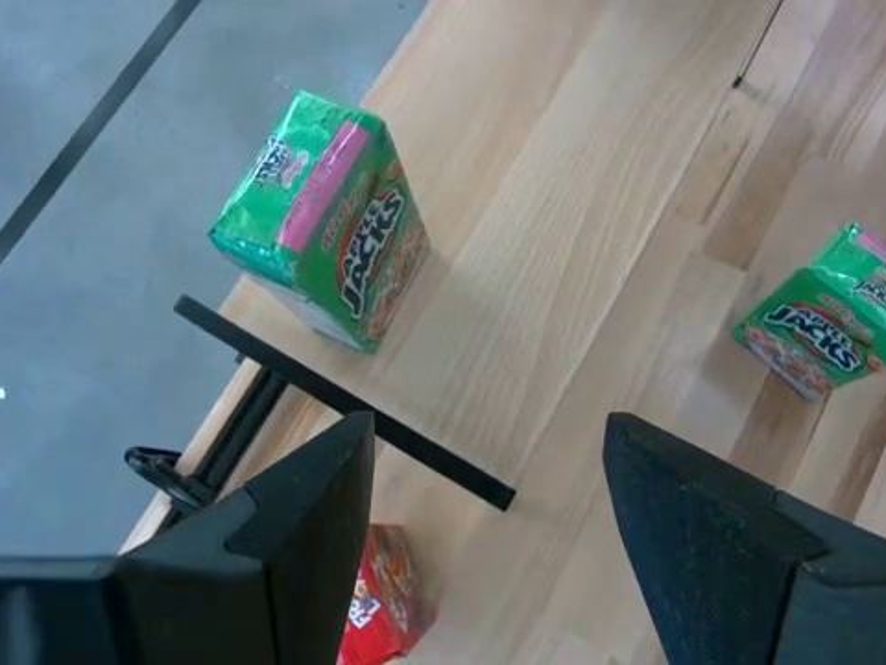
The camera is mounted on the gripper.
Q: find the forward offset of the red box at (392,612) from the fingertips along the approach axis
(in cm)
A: 16.0 cm
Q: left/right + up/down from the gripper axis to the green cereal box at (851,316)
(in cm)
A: 22.1 cm right, 4.8 cm down
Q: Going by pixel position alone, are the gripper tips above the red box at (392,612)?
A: yep
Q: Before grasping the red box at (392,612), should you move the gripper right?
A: nope
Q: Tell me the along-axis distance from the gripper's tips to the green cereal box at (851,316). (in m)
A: 0.224 m
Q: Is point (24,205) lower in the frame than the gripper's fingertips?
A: nope
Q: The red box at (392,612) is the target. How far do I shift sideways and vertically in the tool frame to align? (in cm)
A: 3.9 cm left, 19.9 cm down
